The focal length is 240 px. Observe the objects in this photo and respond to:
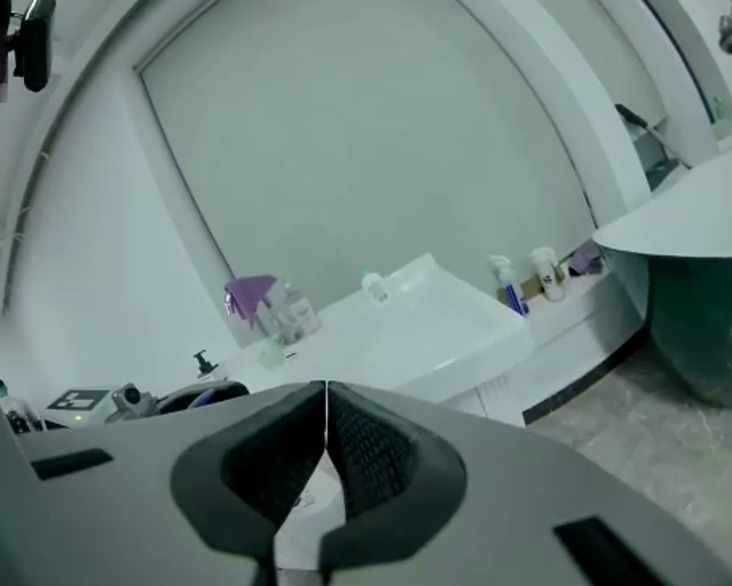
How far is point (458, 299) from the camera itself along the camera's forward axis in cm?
43.7

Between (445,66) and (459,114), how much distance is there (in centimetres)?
21.8

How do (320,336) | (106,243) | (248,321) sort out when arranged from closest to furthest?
(248,321), (320,336), (106,243)

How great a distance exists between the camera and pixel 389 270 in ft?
3.098

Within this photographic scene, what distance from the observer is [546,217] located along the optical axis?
85.9cm

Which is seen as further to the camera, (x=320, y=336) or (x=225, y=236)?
(x=225, y=236)

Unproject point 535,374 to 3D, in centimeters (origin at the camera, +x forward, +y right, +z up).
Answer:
(82.5, 63.4, -31.4)

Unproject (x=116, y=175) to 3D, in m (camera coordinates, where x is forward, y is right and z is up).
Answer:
(0.697, -1.160, 0.525)

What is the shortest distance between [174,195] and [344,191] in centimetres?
75.0

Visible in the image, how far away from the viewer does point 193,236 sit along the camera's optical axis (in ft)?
2.754

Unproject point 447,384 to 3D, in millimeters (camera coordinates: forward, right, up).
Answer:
(278, 95, -107)

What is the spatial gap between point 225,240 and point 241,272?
163 mm

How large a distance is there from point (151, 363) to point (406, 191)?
1456 millimetres

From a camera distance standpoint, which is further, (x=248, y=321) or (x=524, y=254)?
(x=524, y=254)

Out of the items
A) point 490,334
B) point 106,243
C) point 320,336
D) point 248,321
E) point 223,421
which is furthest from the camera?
point 106,243

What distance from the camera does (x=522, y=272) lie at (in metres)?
0.922

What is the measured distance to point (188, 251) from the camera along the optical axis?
0.786 m

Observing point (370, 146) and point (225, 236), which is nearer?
point (370, 146)

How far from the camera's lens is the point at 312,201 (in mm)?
884

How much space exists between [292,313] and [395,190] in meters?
0.580

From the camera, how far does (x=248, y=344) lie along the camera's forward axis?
919mm

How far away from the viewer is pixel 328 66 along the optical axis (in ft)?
2.377

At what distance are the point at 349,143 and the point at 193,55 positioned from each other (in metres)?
1.006
